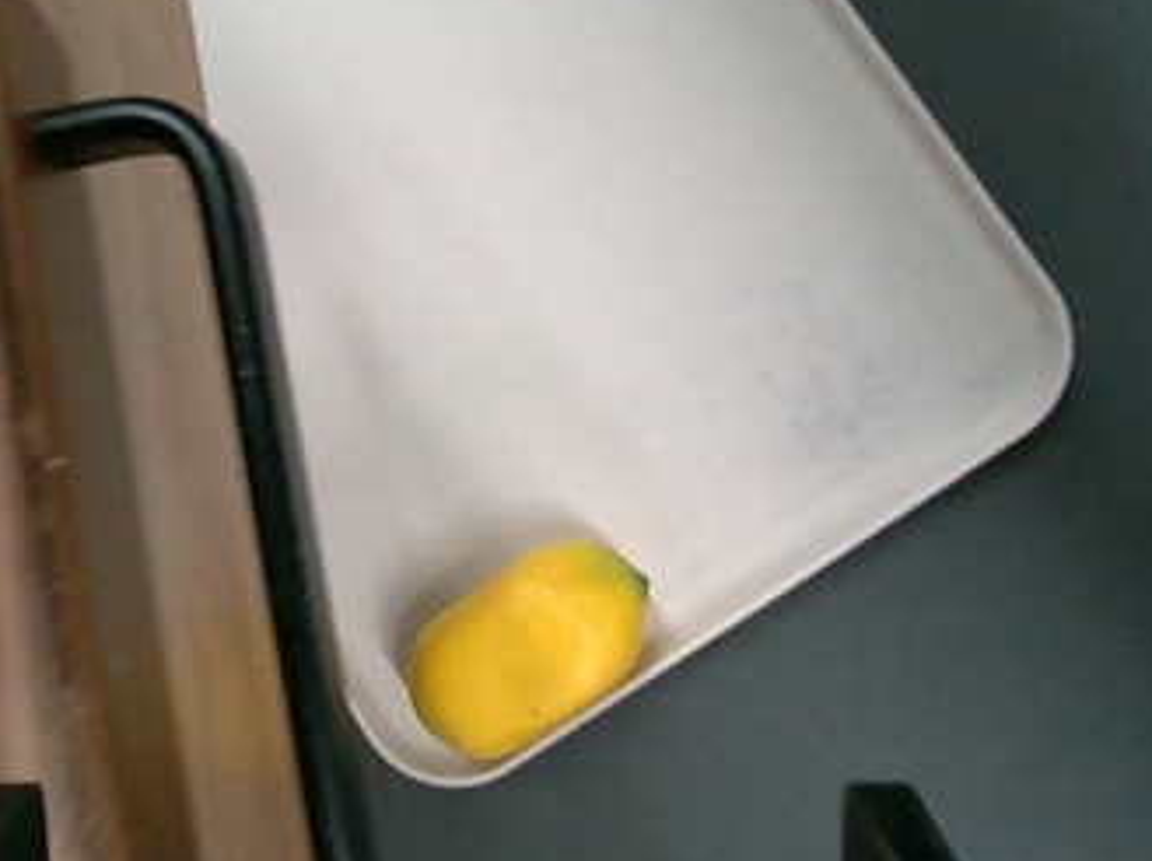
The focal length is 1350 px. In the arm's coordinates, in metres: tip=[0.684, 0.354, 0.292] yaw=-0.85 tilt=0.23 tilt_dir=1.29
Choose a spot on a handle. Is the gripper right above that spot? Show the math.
Handle: pixel (274, 554)
Spot straight below the gripper: (603, 573)
Offset right in the picture ≈ -0.028 m
Offset up in the picture ≈ 0.027 m
Picture right, in the arm's axes = (cos(yaw), sin(yaw)) = (cos(-0.85), sin(-0.85)) = (0.660, -0.751)
Picture up, in the arm's axes = (-sin(yaw), cos(yaw)) = (0.751, 0.660)
Move = offset right × picture right + offset up × picture up = -0.028 × (0.660, -0.751) + 0.027 × (0.751, 0.660) = (0.002, 0.039) m
New position = tip + move = (0.684, 0.354) + (0.002, 0.039) = (0.686, 0.393) m
Distance to move = √(0.002² + 0.039²) = 0.039 m
Lined up (within 0.02 m)? 0.039 ≥ 0.02, so no
